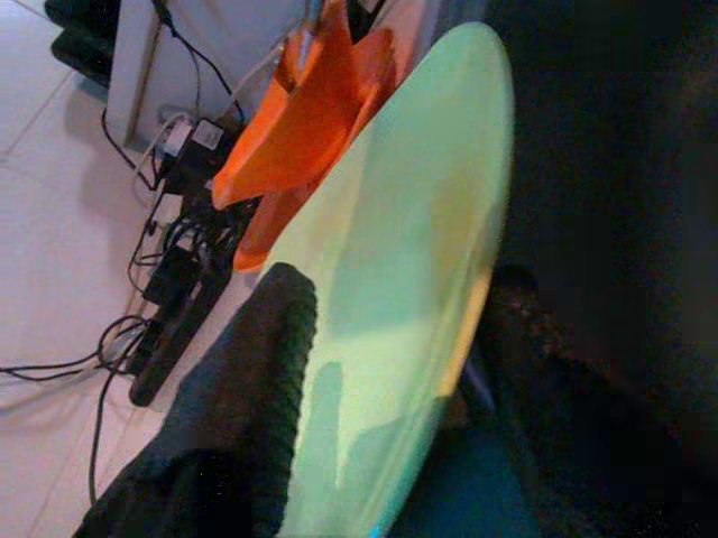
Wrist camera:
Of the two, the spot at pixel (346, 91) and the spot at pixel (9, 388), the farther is the spot at pixel (9, 388).
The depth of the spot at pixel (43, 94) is 72.4 cm.
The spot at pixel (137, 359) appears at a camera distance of 56.0 cm.
